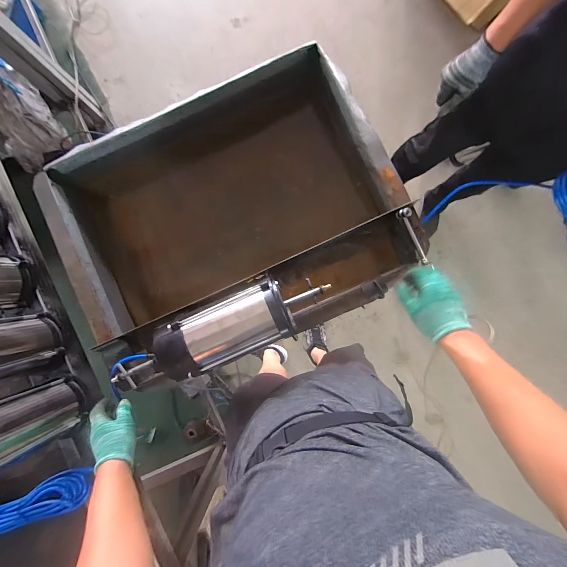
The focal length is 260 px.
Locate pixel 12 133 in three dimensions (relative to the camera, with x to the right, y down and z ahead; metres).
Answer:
(-1.229, -0.679, 1.162)

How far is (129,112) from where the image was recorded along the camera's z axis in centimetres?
132.4

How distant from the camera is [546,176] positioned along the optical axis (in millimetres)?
685

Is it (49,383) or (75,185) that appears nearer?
(49,383)

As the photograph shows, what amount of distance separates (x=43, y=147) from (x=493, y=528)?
1892 millimetres

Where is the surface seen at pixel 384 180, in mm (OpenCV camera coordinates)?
(221, -224, 560)

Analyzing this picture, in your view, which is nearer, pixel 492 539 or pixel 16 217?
pixel 492 539

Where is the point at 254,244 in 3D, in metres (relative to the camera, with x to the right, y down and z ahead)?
(-0.088, -0.118, 0.767)

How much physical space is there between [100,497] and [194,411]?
1031 mm

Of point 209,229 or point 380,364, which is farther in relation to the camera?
point 380,364

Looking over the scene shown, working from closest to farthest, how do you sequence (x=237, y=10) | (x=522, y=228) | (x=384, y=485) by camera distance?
(x=384, y=485)
(x=522, y=228)
(x=237, y=10)

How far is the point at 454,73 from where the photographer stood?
532mm

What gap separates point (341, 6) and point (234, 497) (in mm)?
1889

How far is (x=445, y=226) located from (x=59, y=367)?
1543 millimetres

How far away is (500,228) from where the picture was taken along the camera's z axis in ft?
3.987

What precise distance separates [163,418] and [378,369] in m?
1.156

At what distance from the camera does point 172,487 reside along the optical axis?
121.1cm

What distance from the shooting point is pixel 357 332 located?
131.4cm

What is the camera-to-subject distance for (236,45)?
4.352 ft

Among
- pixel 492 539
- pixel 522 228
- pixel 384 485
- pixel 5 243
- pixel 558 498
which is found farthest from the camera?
pixel 522 228

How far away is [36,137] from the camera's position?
117.8cm

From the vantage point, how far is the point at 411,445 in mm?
331

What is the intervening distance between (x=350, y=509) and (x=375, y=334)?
1158mm
